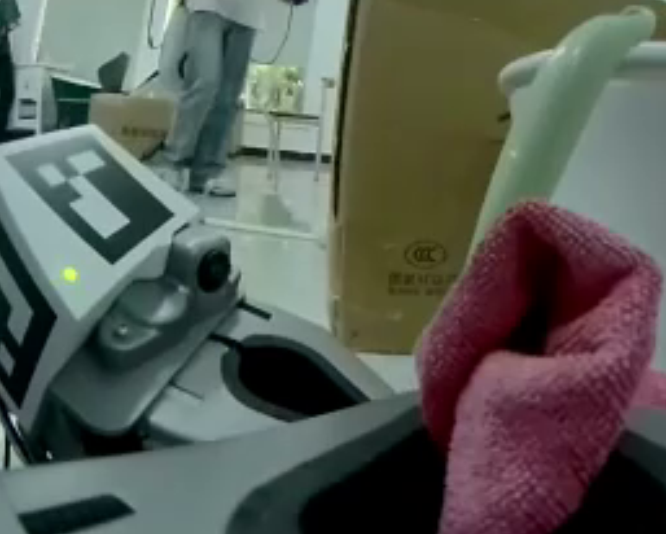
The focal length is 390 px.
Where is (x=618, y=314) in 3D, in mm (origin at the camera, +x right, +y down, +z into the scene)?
(45, 9, 52)

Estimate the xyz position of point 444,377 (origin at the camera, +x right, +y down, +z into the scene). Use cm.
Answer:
(2.0, 2.1, 7.2)

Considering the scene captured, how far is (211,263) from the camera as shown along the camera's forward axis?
0.17m

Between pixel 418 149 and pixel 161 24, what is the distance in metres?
4.53

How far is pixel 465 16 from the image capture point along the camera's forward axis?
46.9cm

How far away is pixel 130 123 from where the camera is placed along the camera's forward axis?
9.321ft

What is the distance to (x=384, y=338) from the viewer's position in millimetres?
636

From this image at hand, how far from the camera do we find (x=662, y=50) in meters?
0.13

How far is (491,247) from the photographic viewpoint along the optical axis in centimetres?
7.0

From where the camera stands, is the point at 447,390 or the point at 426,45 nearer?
the point at 447,390

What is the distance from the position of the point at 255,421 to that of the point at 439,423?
0.09 m

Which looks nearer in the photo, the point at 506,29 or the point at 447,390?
the point at 447,390

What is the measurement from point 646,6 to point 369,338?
28.88 inches

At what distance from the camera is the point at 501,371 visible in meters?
0.06

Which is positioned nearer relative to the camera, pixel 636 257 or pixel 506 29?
pixel 636 257

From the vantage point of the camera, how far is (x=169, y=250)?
16.5 centimetres

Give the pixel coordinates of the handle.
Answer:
[553,136]

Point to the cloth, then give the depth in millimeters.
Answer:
(527, 431), 56 millimeters

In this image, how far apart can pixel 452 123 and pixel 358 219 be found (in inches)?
7.70
